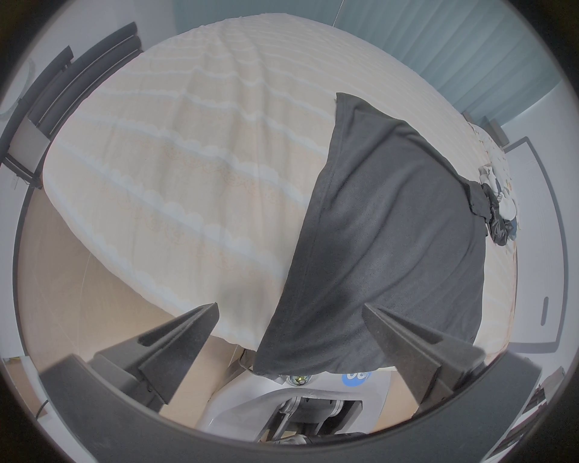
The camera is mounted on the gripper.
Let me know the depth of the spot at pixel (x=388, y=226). 17.1 centimetres
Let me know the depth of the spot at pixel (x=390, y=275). 15.6 centimetres
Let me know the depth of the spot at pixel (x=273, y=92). 18.6 centimetres
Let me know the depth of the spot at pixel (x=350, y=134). 19.1 centimetres
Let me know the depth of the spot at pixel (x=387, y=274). 15.5 centimetres
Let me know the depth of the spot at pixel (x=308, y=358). 12.8 centimetres
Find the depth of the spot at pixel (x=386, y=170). 19.1 centimetres
